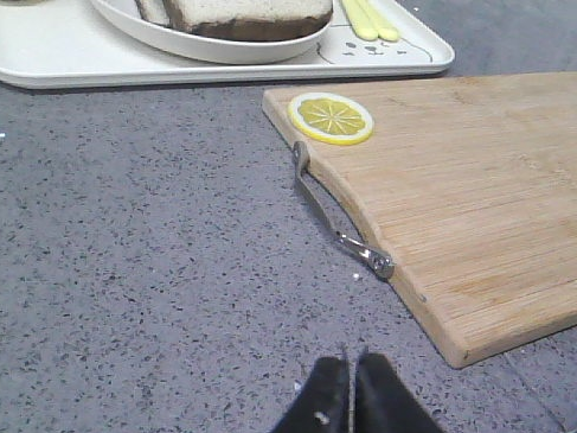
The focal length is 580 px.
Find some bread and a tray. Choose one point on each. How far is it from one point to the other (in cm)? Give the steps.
Bread: at (243, 20), depth ~ 42.2 cm
Tray: at (45, 44), depth ~ 40.8 cm
Offset across the image ~ 13.7 cm
Depth offset = 42.2 - 40.8 = 1.4 cm
Total distance = sqrt(offset across the image**2 + depth offset**2) = sqrt(13.7**2 + 1.4**2) = 13.8 cm
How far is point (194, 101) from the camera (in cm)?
40.4
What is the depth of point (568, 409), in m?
0.278
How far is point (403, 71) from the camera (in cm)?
50.0
